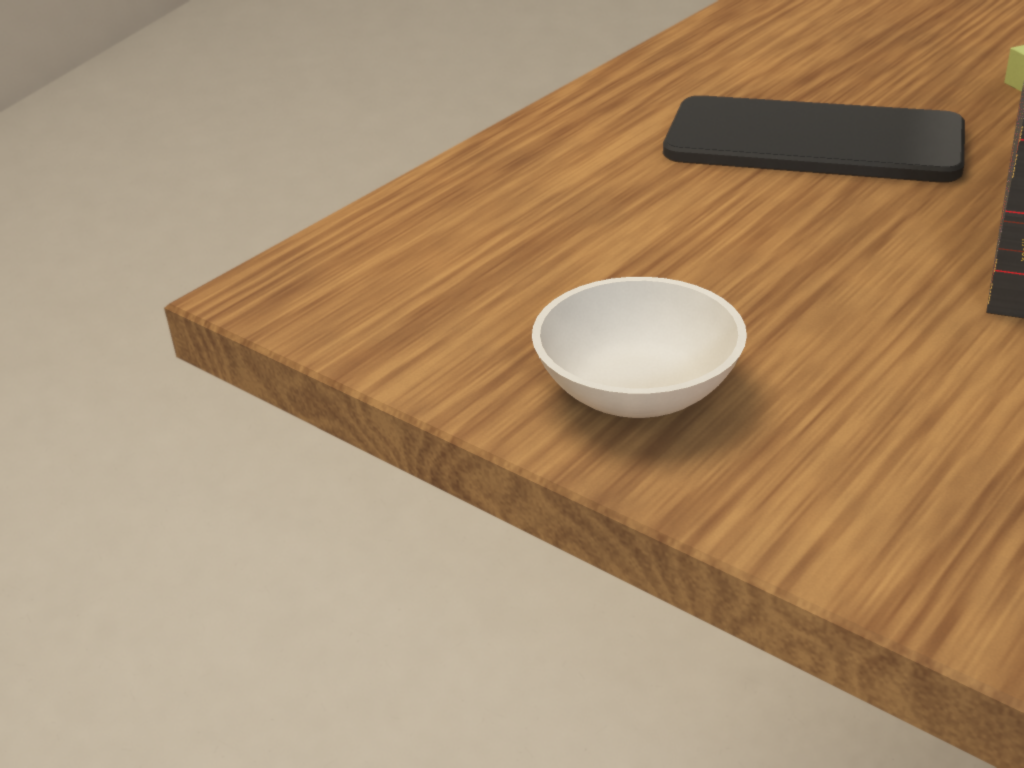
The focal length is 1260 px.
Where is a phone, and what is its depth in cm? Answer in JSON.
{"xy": [818, 138], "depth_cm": 62.9}
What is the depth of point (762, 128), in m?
0.643
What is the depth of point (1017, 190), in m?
0.474
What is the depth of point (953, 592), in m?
0.383
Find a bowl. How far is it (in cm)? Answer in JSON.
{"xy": [639, 344], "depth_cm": 49.3}
